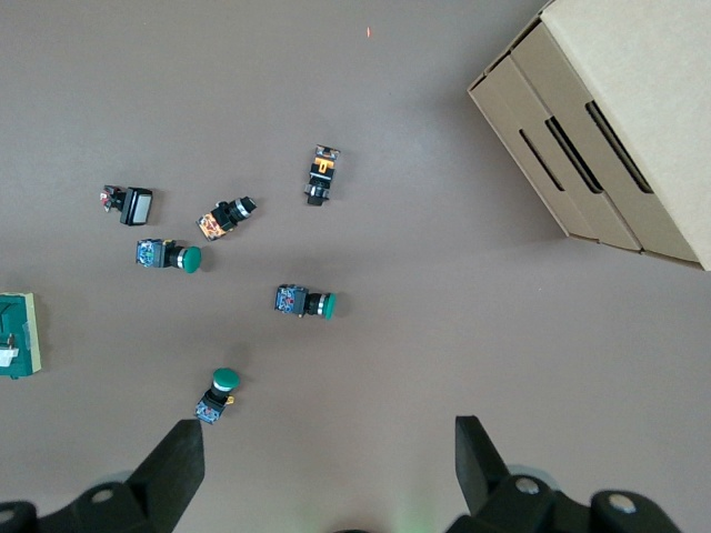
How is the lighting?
The lighting is soft and fairly even, with faint shadows beside the objects.
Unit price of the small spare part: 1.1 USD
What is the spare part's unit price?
1.1 USD
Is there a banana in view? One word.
No
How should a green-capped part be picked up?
Grip its body gently from the sides
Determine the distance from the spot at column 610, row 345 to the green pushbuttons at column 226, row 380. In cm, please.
55.3cm
